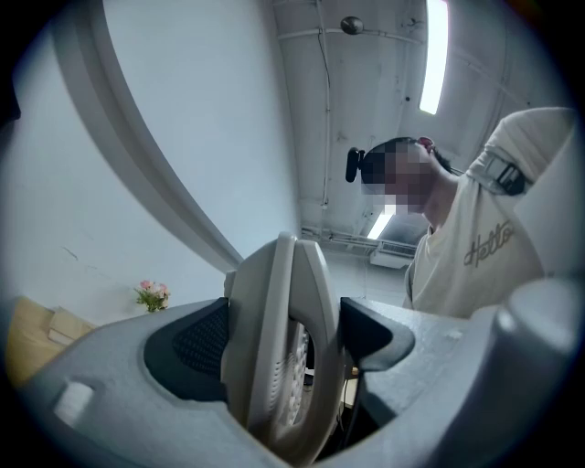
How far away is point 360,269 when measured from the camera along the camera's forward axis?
10.687 feet

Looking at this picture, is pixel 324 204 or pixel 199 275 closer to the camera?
pixel 199 275

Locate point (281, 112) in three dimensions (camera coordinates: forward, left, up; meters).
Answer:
(1.244, 0.100, 1.317)

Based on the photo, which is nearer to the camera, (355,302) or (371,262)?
(355,302)

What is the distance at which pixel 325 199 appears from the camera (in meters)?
2.178

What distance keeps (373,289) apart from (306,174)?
302.1cm

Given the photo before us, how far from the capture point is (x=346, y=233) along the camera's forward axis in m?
3.022

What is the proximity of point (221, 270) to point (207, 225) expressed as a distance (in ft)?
1.483

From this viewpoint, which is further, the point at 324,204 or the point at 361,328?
the point at 324,204

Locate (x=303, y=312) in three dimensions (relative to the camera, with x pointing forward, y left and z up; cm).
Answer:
(8.8, -0.9, -5.6)

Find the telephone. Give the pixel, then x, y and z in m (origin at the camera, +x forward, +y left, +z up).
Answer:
(279, 319), at (0.083, 0.008, -0.058)

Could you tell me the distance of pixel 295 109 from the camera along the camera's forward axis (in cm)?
140.2

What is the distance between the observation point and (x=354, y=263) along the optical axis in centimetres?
336.3

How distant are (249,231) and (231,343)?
1.041 m

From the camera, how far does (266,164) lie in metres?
1.169

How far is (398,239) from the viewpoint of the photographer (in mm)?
2895

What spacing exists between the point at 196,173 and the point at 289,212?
156.5cm

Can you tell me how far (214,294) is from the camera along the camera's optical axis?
971mm
